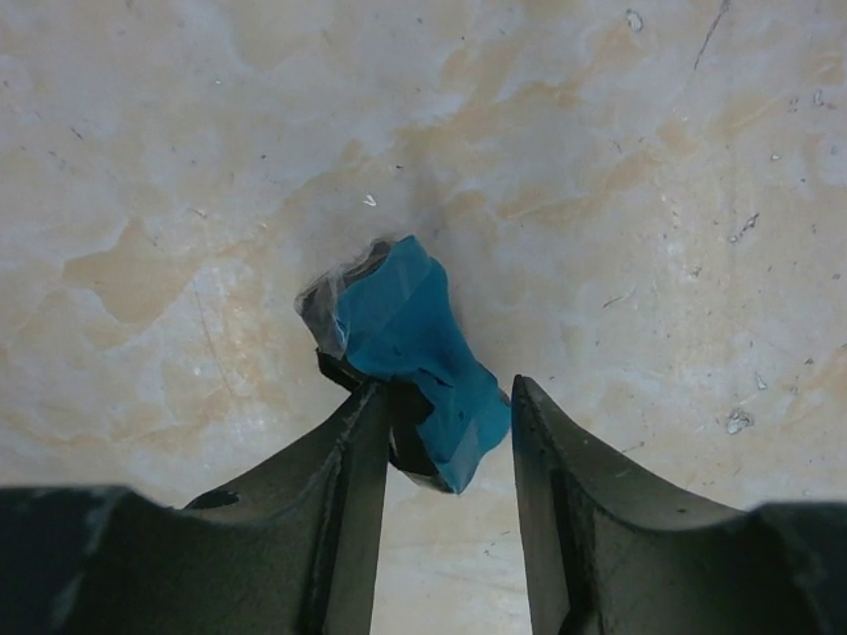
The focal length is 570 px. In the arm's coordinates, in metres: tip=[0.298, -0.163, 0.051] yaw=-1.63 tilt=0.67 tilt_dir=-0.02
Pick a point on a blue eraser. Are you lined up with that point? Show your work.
Blue eraser: at (409, 331)
Spot straight below the gripper: (450, 391)
Offset right in the picture ≈ -0.009 m
Offset up in the picture ≈ 0.019 m
Picture right, in the arm's axes = (cos(yaw), sin(yaw)) = (cos(-1.63), sin(-1.63)) = (-0.059, -0.998)
Picture up, in the arm's axes = (-sin(yaw), cos(yaw)) = (0.998, -0.059)
Move = offset right · picture right + offset up · picture up = -0.009 · (-0.059, -0.998) + 0.019 · (0.998, -0.059) = (0.019, 0.008) m
New position = tip + move = (0.298, -0.163) + (0.019, 0.008) = (0.317, -0.155) m
Distance to move = √(0.019² + 0.008²) = 0.021 m
Lined up (within 0.02 m)? 0.021 ≥ 0.02, so no
